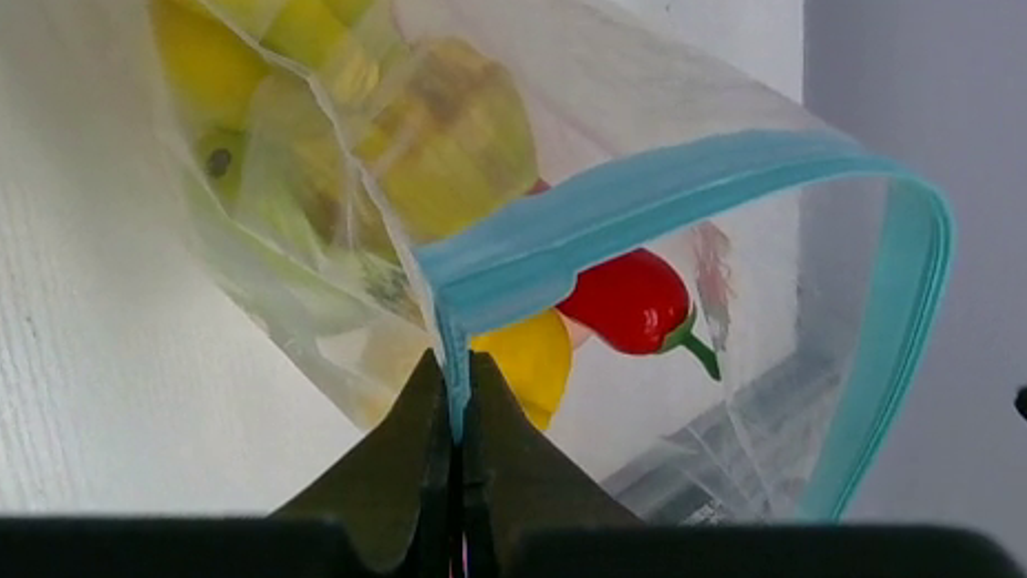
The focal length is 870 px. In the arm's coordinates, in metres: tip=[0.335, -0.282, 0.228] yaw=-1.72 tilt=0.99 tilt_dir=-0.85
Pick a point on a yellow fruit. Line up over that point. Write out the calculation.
Yellow fruit: pixel (532, 353)
Going straight down, the gripper lands at: (40, 234)
Gap right in the image ≈ 0.081 m
Gap up in the image ≈ -0.024 m
Image right, in the arm's axes = (cos(yaw), sin(yaw)) = (cos(-1.72), sin(-1.72)) = (-0.149, -0.989)
Image up, in the arm's axes = (-sin(yaw), cos(yaw)) = (0.989, -0.149)
Move = gap right × image right + gap up × image up = 0.081 × (-0.149, -0.989) + (-0.024) × (0.989, -0.149) = (-0.036, -0.077) m
Target = tip + move = (0.335, -0.282) + (-0.036, -0.077) = (0.299, -0.359) m
Length of the move = √((-0.036)² + (-0.077)²) = 0.085 m
Lined up already (within 0.02 m)? 0.085 ≥ 0.02, so no
